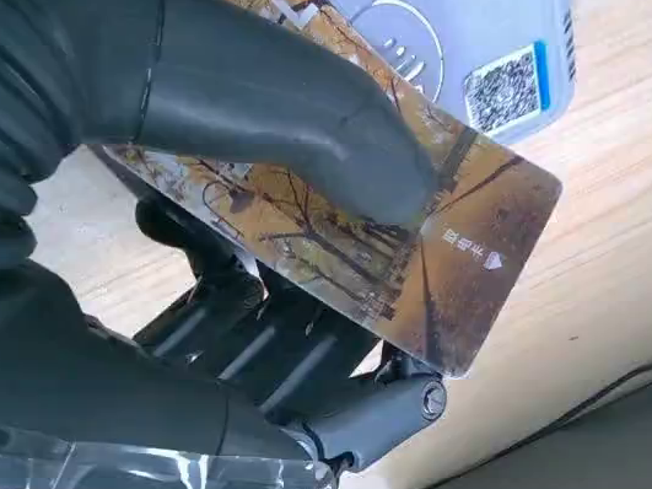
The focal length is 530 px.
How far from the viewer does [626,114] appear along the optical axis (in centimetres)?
19.4

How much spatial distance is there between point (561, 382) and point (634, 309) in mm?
72

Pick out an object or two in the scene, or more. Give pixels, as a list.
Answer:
- grey card reader (458, 22)

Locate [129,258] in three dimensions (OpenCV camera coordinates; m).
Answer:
(-0.068, 0.005, 0.198)

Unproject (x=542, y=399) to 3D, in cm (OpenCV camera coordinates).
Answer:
(14.8, 10.7, 34.3)

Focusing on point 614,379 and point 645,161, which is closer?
point 645,161

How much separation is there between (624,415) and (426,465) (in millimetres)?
149

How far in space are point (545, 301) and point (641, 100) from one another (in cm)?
11.3

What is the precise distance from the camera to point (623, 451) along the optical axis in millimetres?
331

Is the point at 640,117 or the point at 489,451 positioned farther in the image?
the point at 489,451

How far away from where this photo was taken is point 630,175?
0.712 feet

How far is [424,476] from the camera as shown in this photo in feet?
1.226

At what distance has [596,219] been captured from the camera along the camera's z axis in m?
0.232

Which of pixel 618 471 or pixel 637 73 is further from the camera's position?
pixel 618 471

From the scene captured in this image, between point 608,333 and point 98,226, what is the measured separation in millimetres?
283

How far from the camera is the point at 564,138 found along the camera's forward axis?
7.70 inches

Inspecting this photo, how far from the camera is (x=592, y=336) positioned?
303 millimetres

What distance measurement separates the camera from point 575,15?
16.4 cm
